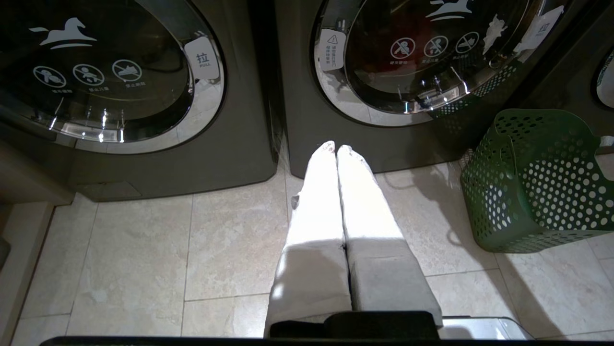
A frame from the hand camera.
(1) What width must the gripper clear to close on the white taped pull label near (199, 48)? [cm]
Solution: 5.6
